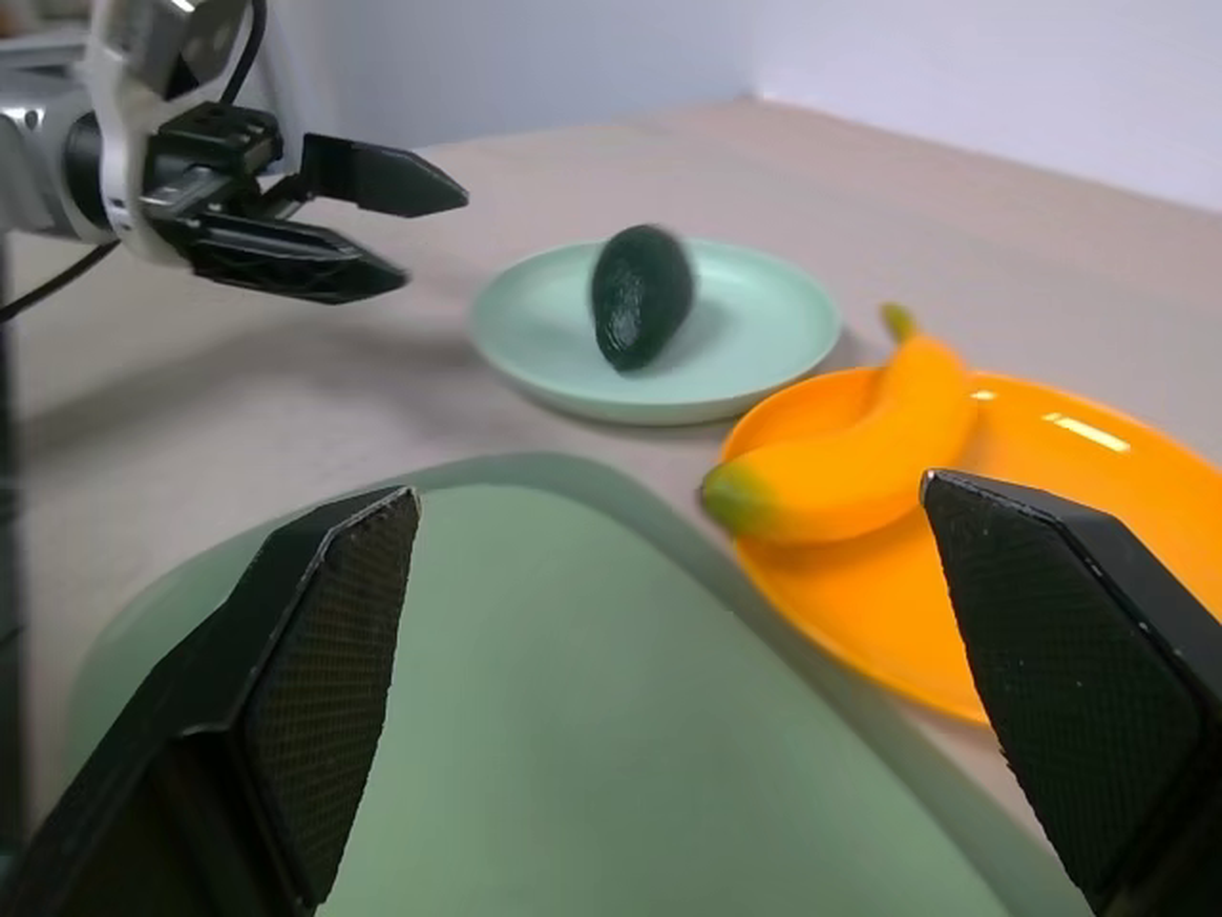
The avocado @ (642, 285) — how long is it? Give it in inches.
I make the avocado @ (642, 285) about 2.9 inches.

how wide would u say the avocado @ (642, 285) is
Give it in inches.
It's about 2.0 inches across.

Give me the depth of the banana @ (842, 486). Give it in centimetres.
Its depth is about 25.2 centimetres.

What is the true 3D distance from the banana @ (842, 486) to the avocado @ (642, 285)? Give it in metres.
Approximately 0.155 metres.

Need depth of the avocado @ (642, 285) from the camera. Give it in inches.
The avocado @ (642, 285) sits about 14.2 inches away.

